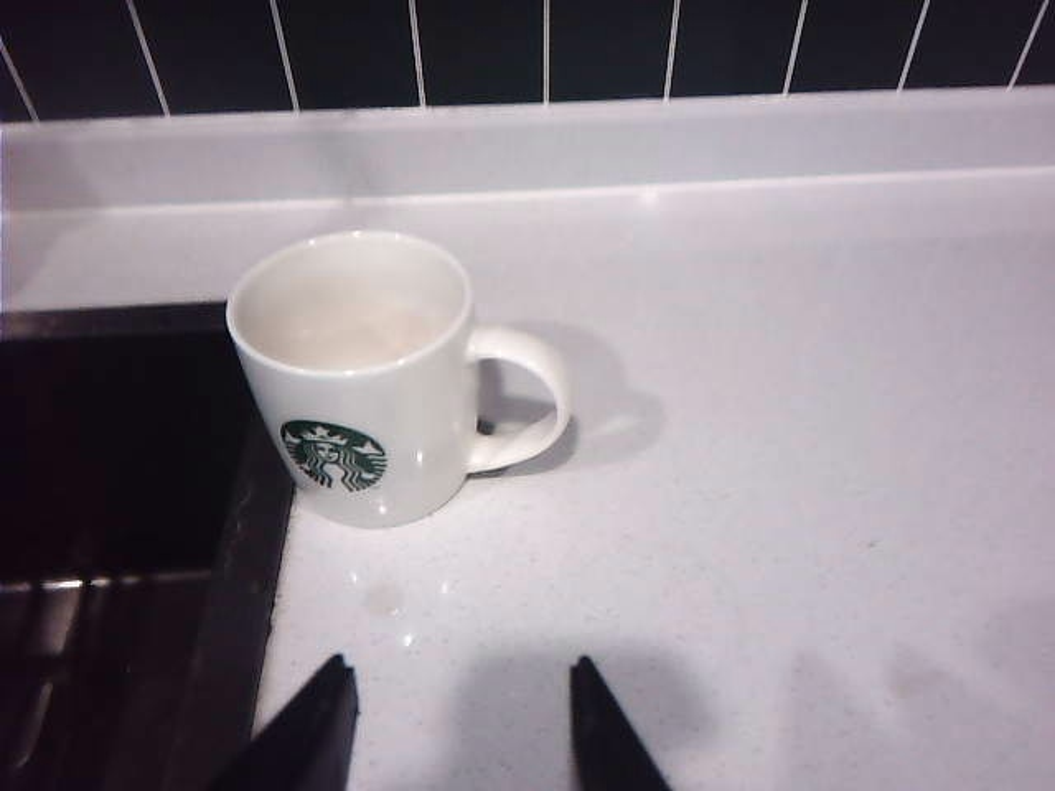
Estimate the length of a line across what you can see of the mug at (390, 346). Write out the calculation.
Actual size ≈ 11.2 cm
Edge pixels: (336, 234), (459, 486)
Size in the image = √((459 - 336)² + (486 - 234)²) = 280 px
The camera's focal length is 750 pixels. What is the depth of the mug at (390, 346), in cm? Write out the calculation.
Depth = focal length · actual size / size in the image = 750 · 11.2 / 280 = 30.0 cm
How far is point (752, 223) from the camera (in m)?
0.476
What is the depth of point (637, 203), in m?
0.495
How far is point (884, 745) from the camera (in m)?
0.245
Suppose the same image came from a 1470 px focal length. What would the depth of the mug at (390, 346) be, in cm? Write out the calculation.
Depth = focal length · actual size / size in the image = 1470 · 11.2 / 280 = 58.8 cm
